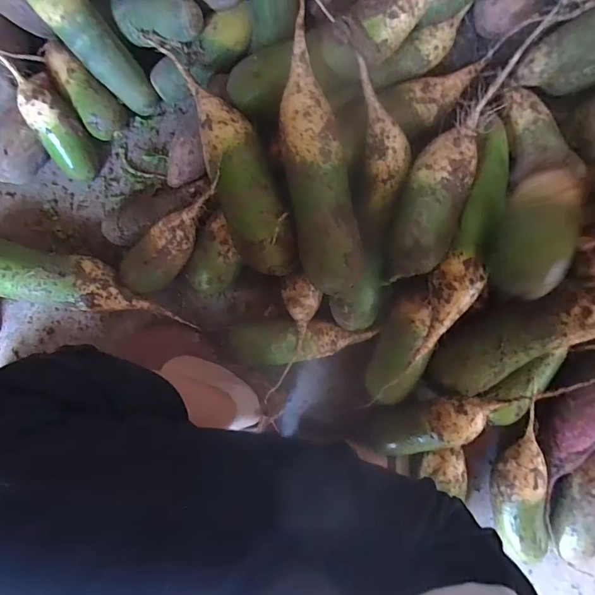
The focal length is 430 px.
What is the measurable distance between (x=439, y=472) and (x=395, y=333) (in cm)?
18.6

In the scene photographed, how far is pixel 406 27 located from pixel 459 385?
406 millimetres

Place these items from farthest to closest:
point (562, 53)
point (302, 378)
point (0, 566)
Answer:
point (302, 378) → point (562, 53) → point (0, 566)

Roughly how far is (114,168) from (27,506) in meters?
0.488

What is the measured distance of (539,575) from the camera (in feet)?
2.016

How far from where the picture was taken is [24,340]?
0.645 meters

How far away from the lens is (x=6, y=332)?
0.651 m

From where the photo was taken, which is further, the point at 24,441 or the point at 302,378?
the point at 302,378

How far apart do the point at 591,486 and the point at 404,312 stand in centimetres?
31.5

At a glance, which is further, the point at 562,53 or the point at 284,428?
the point at 284,428

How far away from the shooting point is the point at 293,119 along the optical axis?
17.16 inches

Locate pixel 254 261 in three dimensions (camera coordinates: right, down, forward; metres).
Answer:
(-0.048, -0.040, 0.481)

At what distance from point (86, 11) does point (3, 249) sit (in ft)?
1.044

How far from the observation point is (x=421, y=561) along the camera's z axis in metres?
0.297

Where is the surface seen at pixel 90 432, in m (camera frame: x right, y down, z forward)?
(-0.138, 0.090, 0.287)

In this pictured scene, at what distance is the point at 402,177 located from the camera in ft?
1.553

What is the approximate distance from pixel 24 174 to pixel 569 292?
69.0 centimetres

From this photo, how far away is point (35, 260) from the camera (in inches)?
22.93

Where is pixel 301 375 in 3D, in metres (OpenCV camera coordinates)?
(0.006, 0.113, 0.624)

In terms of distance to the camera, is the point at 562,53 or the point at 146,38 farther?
the point at 146,38

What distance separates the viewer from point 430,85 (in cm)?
51.4

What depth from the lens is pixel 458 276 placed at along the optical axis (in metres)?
0.463

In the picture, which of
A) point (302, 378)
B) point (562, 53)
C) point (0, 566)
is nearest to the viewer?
point (0, 566)
